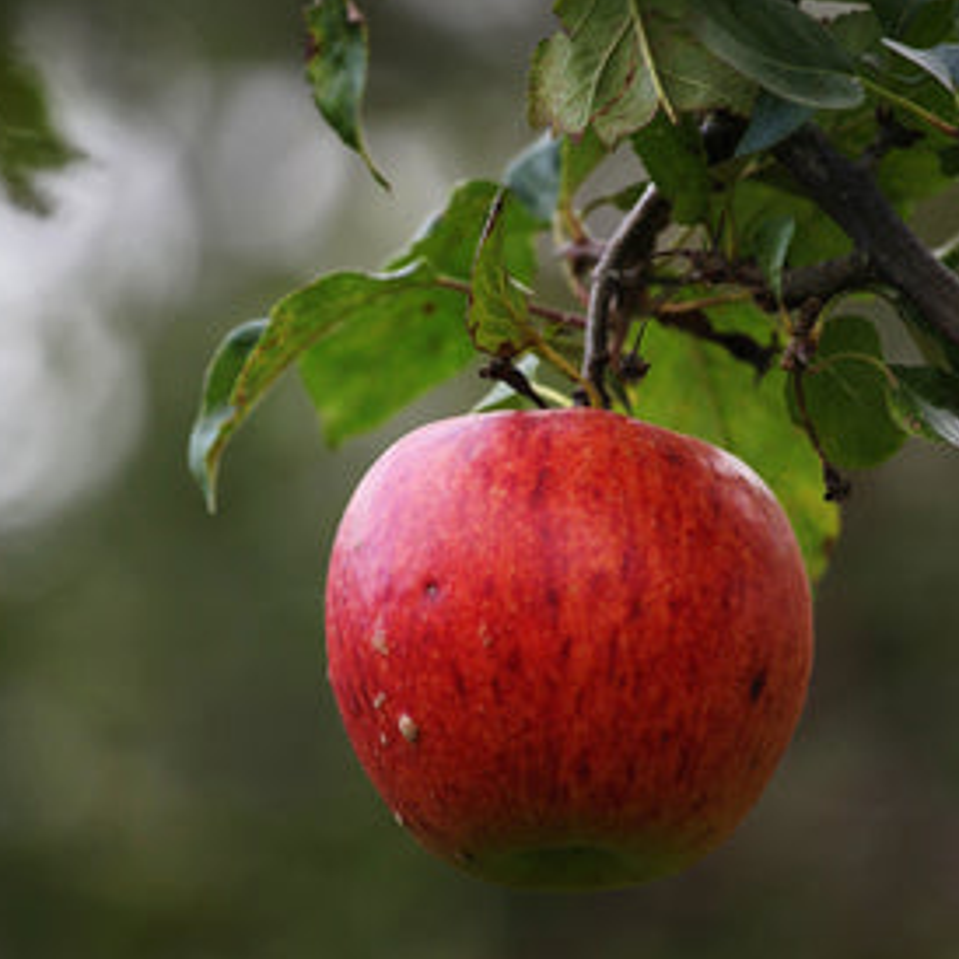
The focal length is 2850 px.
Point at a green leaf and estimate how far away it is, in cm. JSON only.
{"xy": [362, 330], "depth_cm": 46.9}
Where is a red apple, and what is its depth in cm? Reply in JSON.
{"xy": [565, 642], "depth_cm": 41.6}
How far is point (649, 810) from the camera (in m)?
0.425
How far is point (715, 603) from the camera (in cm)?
42.2
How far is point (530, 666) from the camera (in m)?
0.417
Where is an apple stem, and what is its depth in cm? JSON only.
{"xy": [617, 292], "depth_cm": 43.9}
